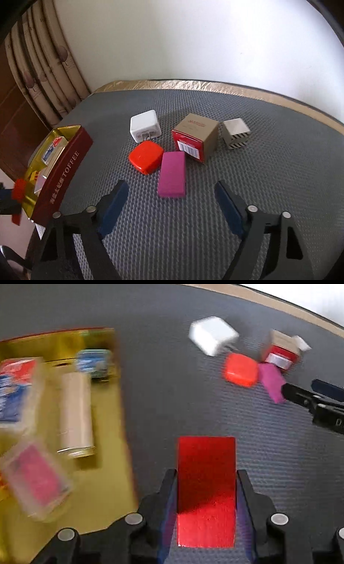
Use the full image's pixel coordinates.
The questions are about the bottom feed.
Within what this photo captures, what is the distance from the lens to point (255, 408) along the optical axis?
0.889ft

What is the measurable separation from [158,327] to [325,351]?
0.325 meters

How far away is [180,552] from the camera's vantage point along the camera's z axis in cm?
18.7

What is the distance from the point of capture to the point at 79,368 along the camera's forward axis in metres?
0.232

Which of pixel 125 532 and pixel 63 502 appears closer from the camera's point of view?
pixel 125 532

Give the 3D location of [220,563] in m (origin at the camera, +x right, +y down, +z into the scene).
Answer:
(0.041, 0.132, 0.184)

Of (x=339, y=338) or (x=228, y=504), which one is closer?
(x=228, y=504)

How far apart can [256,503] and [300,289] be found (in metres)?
0.541

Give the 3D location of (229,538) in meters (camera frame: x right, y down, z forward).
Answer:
(0.028, 0.061, 0.108)

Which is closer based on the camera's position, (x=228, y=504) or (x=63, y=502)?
(x=228, y=504)

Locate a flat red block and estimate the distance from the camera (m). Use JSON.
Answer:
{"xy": [206, 485], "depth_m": 0.113}

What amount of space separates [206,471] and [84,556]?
7.2 centimetres

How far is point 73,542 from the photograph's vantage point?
71 millimetres

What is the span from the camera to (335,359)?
35.4 cm

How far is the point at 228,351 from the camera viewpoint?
308 millimetres

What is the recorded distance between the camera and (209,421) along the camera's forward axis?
254 millimetres

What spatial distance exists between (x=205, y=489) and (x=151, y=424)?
0.463 feet

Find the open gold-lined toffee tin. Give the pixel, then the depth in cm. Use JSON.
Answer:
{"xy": [118, 419], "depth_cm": 24.2}

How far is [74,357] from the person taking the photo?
10.22 inches
